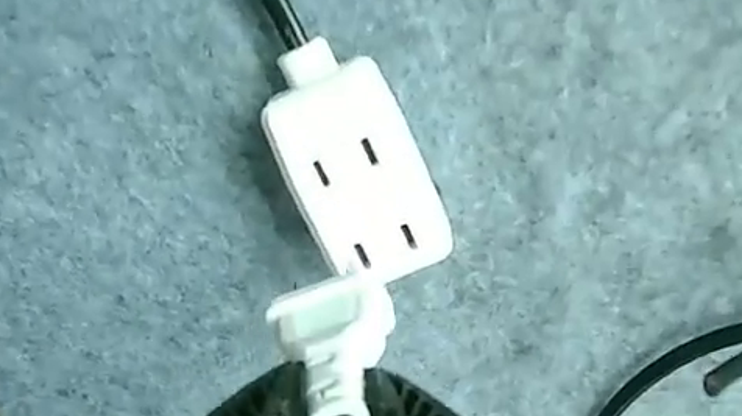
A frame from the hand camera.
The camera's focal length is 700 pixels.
how long the white outlet block is (cm)?

5.7

Would the white outlet block go between two walls 2 cm apart? Yes or no?

no

What's the distance to the white outlet block from the camera position (cm)?

15.7

